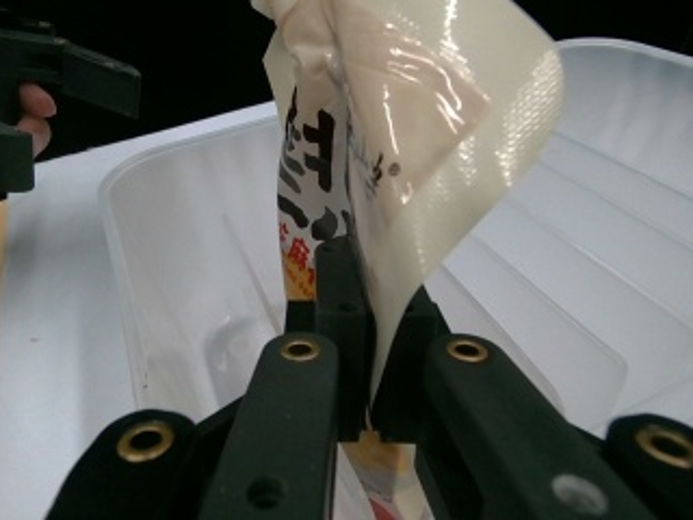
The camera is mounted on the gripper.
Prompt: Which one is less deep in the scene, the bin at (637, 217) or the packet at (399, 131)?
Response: the packet

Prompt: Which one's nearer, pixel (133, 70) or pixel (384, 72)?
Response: pixel (384, 72)

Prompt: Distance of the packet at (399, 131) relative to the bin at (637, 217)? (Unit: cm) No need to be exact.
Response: 18 cm

